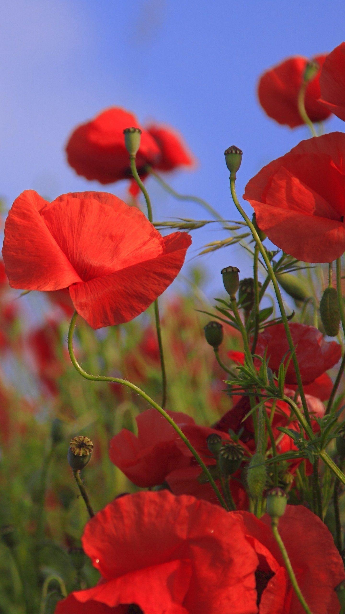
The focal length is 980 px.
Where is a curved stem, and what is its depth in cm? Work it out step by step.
Pixel: (278, 296)
Edge pixels: (230, 175), (309, 425)
Span in the image = sqrt((309 - 230)**2 + (425 - 175)**2) = 262 px
Real span ~ 10.5 cm
Depth = focal length * real span / span in the image = 980 * 10.5 / 262 = 39.3 cm
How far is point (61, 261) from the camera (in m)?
0.393
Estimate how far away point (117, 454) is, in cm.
45.3
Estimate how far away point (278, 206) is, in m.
0.397
